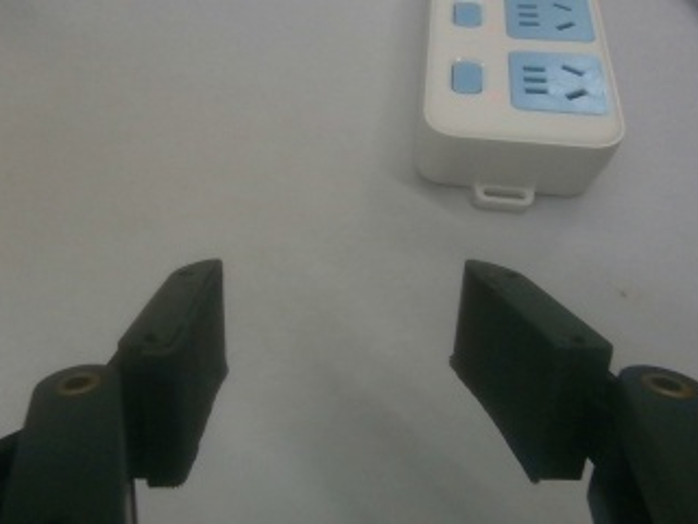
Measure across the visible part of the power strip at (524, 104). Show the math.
Physical size ≈ 7.0 cm
Edge pixels: (424, 104), (618, 104)
Size in the image = 618 - 424 = 194 px
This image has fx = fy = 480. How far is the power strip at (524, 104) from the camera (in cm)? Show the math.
Distance from the camera = focal length · physical size / size in the image = 480 · 7.0 / 194 = 17.3 cm
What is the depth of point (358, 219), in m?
0.19
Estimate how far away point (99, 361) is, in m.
0.17
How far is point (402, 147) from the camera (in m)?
0.21
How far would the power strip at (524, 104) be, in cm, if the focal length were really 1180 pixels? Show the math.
Distance from the camera = focal length · physical size / size in the image = 1180 · 7.0 / 194 = 42.6 cm
